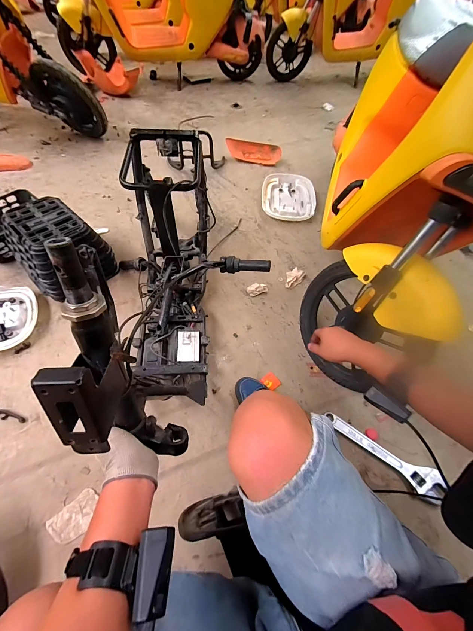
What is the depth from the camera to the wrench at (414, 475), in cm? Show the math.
Edges: (326, 412), (441, 501)
Real size parallel to the image plane ≈ 42.5 cm
Size in pixels = √((441 − 326)² + (501 − 412)²) = 145 px
Focal length ≈ 260 px
Distance = focal length × real size ÷ size in pixels = 260 × 42.5 ÷ 145 = 76.2 cm
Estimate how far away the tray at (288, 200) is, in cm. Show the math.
Edges: (261, 197), (316, 197)
Real size parallel to the image plane ≈ 29.4 cm
Size in pixels = 316 − 261 = 55 px
Distance = focal length × real size ÷ size in pixels = 260 × 29.4 ÷ 55 = 139.0 cm
